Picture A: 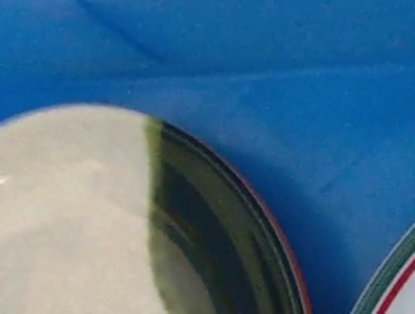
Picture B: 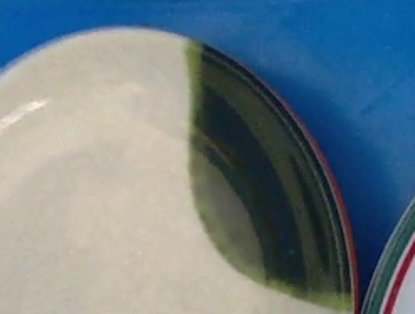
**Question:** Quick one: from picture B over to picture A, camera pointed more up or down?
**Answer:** Up.

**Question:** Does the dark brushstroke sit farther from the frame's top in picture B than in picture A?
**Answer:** No.

